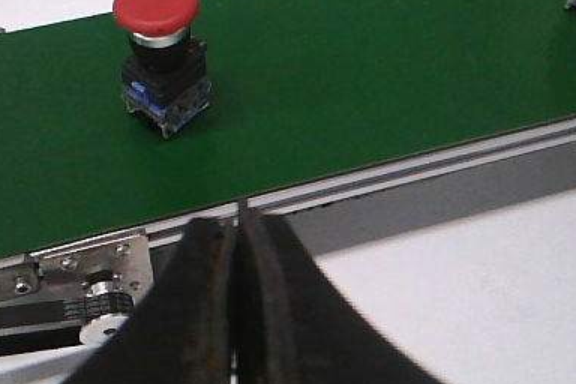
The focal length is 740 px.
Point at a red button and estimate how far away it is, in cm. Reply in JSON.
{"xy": [152, 5], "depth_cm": 31.9}
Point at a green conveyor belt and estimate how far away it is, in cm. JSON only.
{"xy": [2, 150], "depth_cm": 37.3}
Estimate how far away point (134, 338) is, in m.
0.08
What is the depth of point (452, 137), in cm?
37.2
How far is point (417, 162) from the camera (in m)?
0.37
